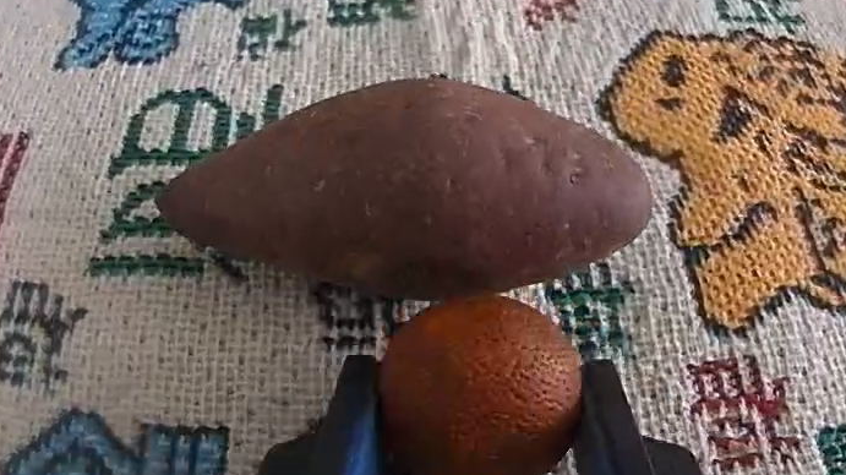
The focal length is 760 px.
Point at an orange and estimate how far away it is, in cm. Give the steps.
Position in the image: (480, 378)
Edges: (380, 396), (579, 396)
Size in pixels = 579 - 380 = 199 px
Actual size: about 3.0 cm
Distance from the camera = focal length * actual size / size in pixels = 760 * 3.0 / 199 = 11.5 cm
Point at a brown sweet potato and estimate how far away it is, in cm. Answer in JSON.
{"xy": [419, 185], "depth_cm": 11.9}
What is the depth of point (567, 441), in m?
0.11
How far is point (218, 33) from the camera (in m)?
0.19
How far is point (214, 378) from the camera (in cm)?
13.0
